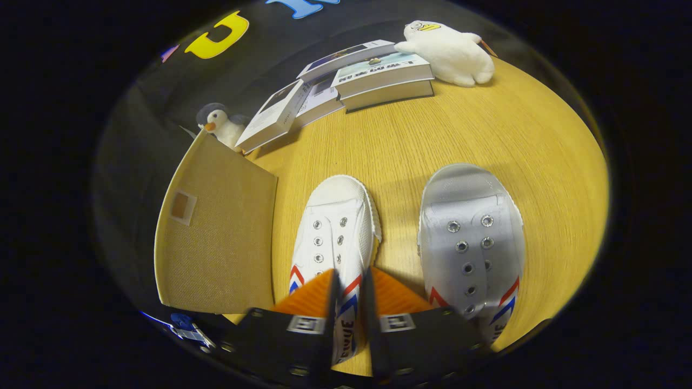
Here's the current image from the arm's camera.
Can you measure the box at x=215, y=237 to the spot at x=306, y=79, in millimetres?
In the real scene, the box at x=215, y=237 and the spot at x=306, y=79 are separated by 402 millimetres, point to point.
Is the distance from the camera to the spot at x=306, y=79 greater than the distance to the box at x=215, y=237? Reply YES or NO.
YES
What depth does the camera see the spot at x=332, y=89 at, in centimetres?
In this image, the depth of the spot at x=332, y=89 is roughly 32.3 centimetres.
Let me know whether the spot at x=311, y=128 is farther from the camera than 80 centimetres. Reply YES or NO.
NO
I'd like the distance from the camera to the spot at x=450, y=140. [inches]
Relative to the camera, the spot at x=450, y=140 sits at a depth of 7.2 inches.
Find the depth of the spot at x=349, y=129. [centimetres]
The range from the camera to the spot at x=349, y=129 is 27.6 centimetres.
